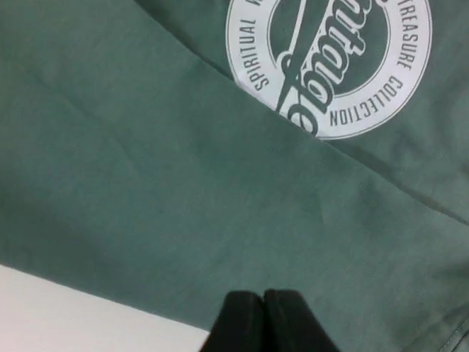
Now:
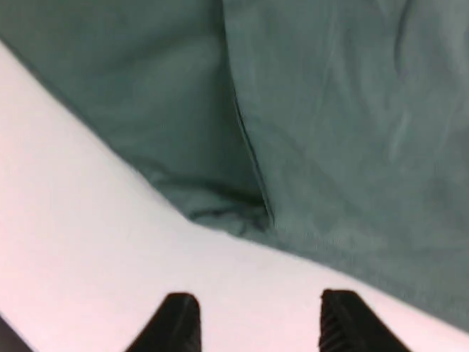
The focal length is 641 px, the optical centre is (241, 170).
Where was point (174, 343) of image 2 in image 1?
on the gripper
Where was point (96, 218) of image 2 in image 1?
out of view
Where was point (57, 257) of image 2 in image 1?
out of view
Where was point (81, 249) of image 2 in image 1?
out of view
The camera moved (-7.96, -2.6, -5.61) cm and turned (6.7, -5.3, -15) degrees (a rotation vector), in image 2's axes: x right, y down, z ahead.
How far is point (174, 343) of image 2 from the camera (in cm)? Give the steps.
Same point in image 1: it moves with the camera, so can't triangulate
Depth ≈ 9.3 cm
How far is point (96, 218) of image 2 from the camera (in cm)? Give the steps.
Same point in image 1: out of view, so can't triangulate
Depth ≈ 32.8 cm
